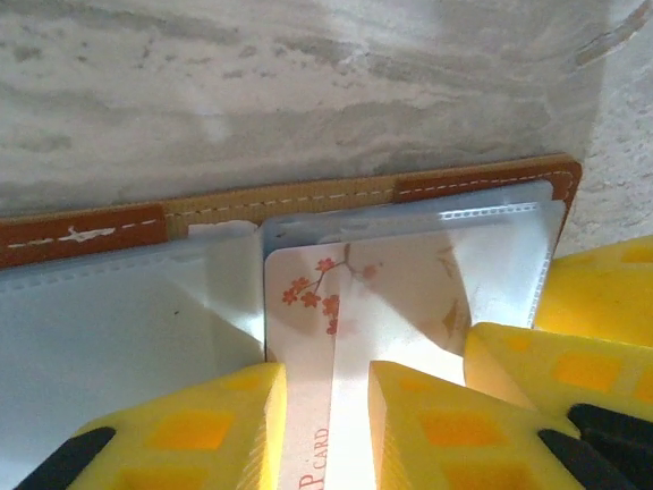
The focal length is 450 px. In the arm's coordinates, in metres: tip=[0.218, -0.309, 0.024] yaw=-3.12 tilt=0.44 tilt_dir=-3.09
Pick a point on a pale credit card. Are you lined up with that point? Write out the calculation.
Pale credit card: at (392, 298)
Where the gripper would land: (324, 384)
Gap right in the image ~ 0.015 m
Gap up in the image ~ 0.018 m
Image right, in the arm's axes = (cos(yaw), sin(yaw)) = (cos(-3.12), sin(-3.12)) = (-1.000, -0.022)
Image up, in the arm's axes = (-sin(yaw), cos(yaw)) = (0.022, -1.000)
Move = gap right * image right + gap up * image up = 0.015 * (-1.000, -0.022) + 0.018 * (0.022, -1.000) = (-0.015, -0.018) m
Goal = tip + move = (0.218, -0.309) + (-0.015, -0.018) = (0.203, -0.327) m
Distance to move = sqrt((-0.015)**2 + (-0.018)**2) = 0.023 m
Lined up (within 0.02 m)? 0.023 >= 0.02, so no
